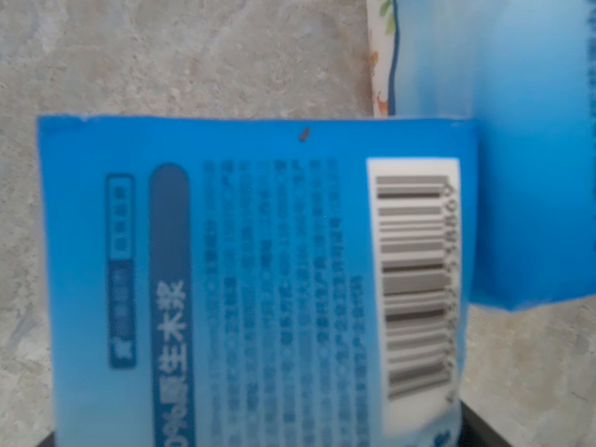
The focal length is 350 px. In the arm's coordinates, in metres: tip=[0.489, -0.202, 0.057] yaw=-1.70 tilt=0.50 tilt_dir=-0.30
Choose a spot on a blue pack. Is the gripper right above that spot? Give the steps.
Blue pack: at (577, 14)
Going straight down, the gripper lands at: (274, 406)
Gap right in the picture ≈ 0.059 m
Gap up in the picture ≈ 0.085 m
Picture right, in the arm's axes = (cos(yaw), sin(yaw)) = (cos(-1.70), sin(-1.70)) = (-0.129, -0.992)
Picture up, in the arm's axes = (-sin(yaw), cos(yaw)) = (0.992, -0.129)
Move = gap right * picture right + gap up * picture up = 0.059 * (-0.129, -0.992) + 0.085 * (0.992, -0.129) = (0.077, -0.069) m
New position = tip + move = (0.489, -0.202) + (0.077, -0.069) = (0.566, -0.271) m
Length of the move = sqrt(0.077^2 + (-0.069)^2) = 0.103 m
Lined up (within 0.02 m)? 0.103 >= 0.02, so no
